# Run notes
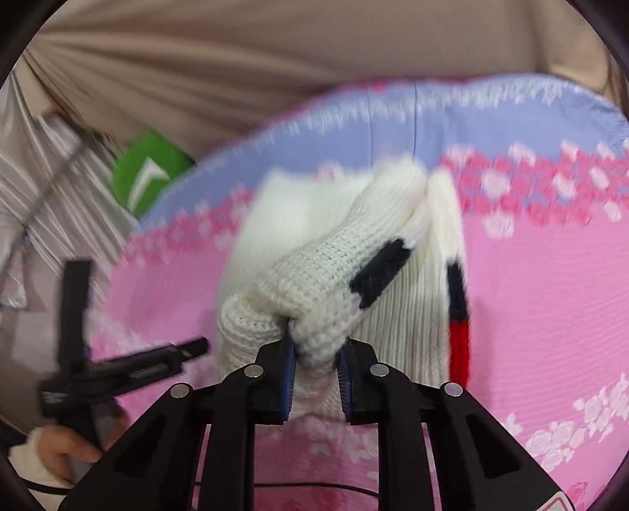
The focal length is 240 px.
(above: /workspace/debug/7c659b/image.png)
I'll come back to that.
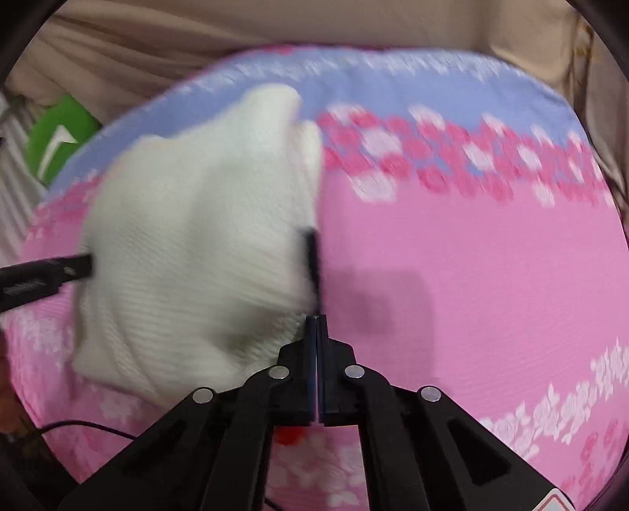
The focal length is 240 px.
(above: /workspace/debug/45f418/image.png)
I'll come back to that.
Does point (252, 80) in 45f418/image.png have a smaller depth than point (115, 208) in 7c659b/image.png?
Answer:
yes
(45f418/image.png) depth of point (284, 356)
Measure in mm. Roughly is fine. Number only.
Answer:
93
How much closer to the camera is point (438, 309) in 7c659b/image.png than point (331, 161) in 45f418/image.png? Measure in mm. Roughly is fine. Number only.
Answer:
51
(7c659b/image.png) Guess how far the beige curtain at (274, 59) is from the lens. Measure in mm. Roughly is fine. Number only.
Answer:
372
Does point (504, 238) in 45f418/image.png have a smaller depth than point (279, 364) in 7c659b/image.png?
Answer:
no
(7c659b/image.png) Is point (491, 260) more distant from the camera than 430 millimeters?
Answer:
no
